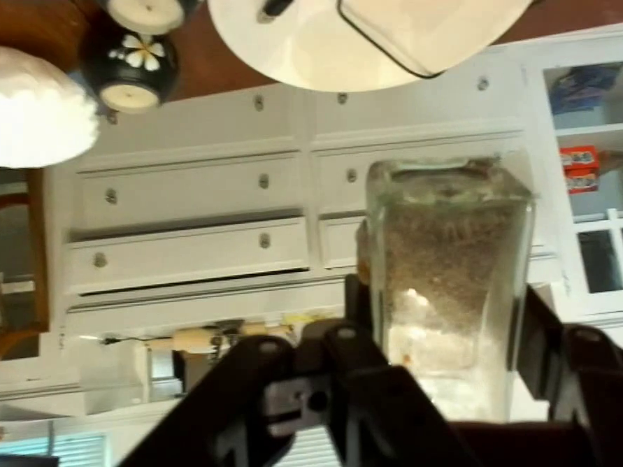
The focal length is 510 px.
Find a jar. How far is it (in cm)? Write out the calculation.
Position in the image: (448, 259)
Edge pixels: (358, 276), (524, 294)
Apparent size = √((524 - 358)² + (294 - 276)²) = 167 px
Actual size ≈ 4.7 cm
Distance = focal length · actual size / apparent size = 510 · 4.7 / 167 = 14.4 cm
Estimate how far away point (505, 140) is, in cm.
151.0
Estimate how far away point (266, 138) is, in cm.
141.1
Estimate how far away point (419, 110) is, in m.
1.482
